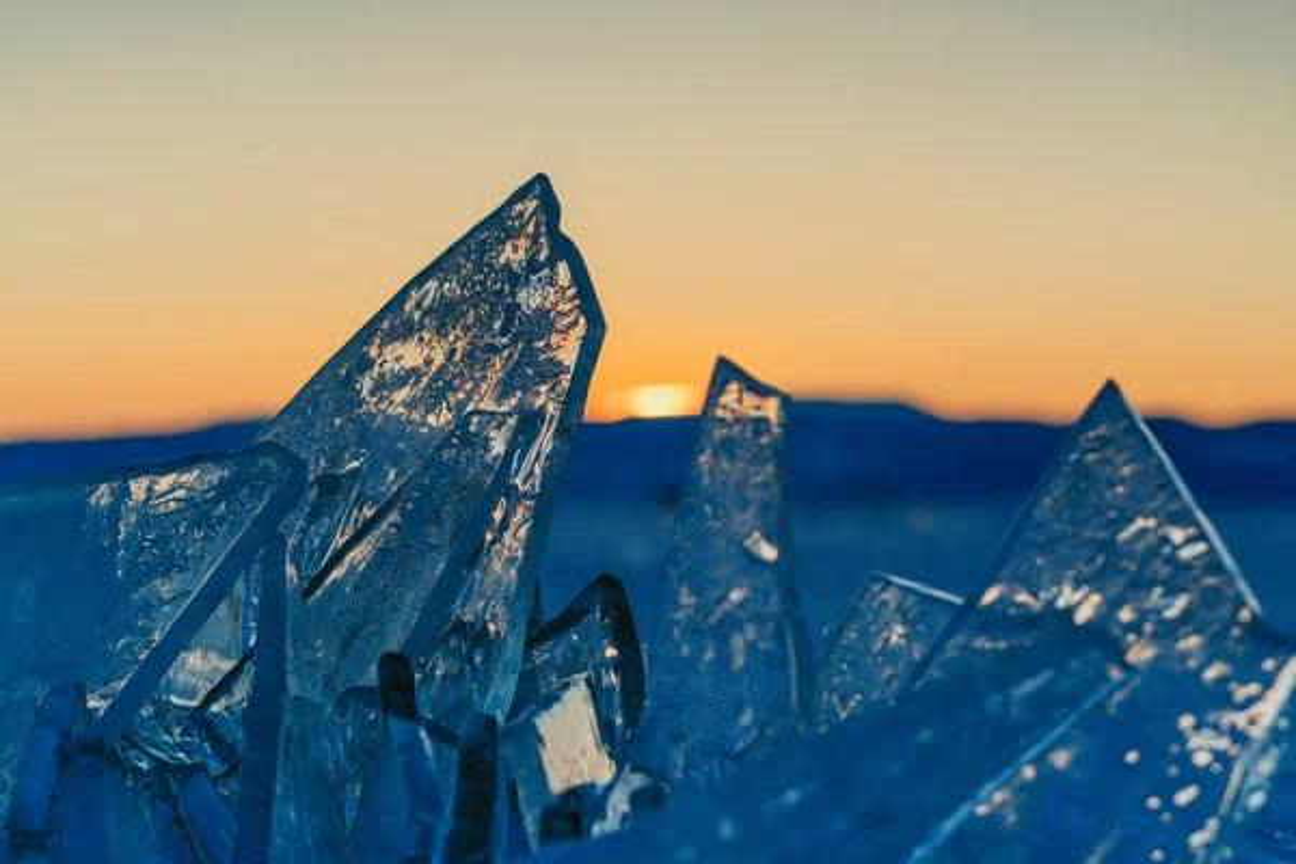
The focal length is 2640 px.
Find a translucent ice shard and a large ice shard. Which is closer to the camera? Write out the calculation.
Translucent ice shard: at (726, 592), depth ~ 204.2 cm
Large ice shard: at (402, 422), depth ~ 230.8 cm
Comparison: 204.2 < 230.8
Closer: translucent ice shard
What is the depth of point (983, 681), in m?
1.83
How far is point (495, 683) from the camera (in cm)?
212.6
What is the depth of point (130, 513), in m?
2.20
